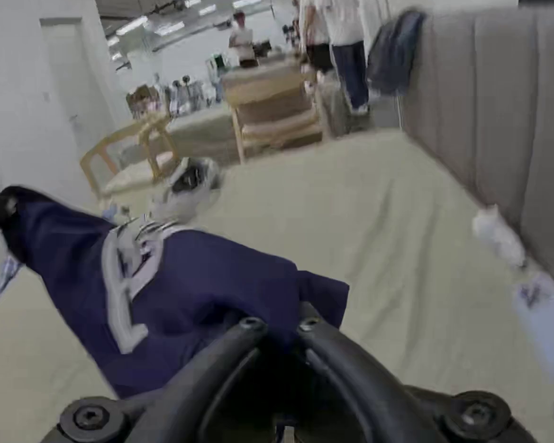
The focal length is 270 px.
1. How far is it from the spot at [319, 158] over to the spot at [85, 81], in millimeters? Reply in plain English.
From the spot at [319, 158] to the spot at [85, 81] it is 3449 mm.
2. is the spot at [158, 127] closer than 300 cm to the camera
Yes
